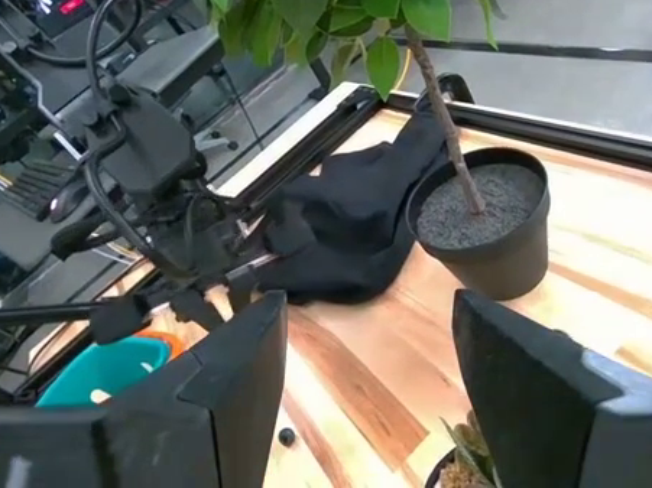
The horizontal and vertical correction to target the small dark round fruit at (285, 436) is 0.054 m left and 0.281 m down.
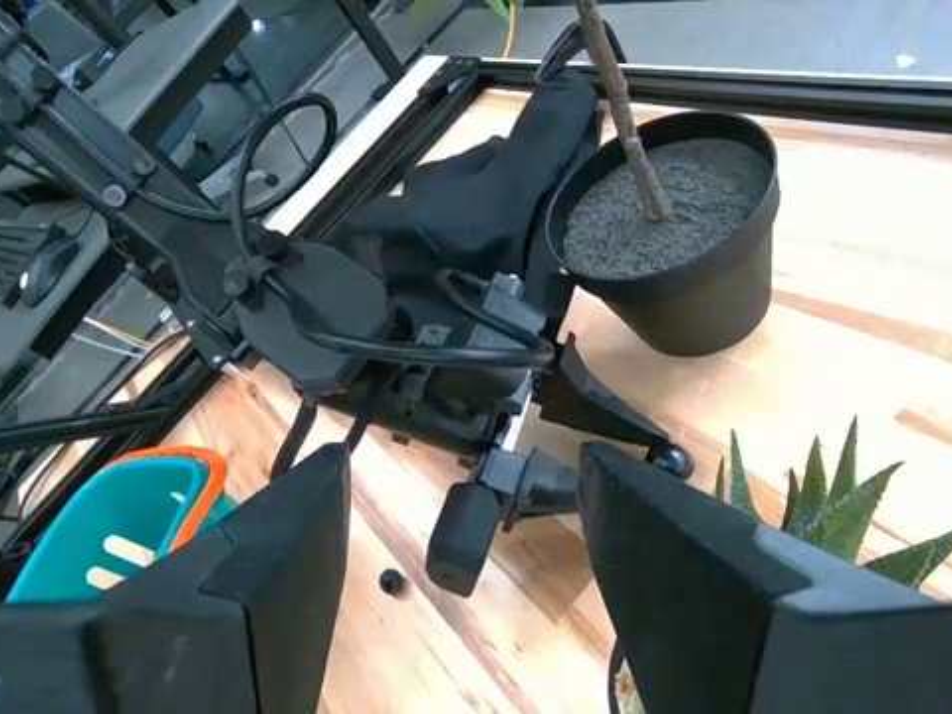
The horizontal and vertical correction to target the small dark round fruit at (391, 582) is 0.023 m left and 0.223 m down.
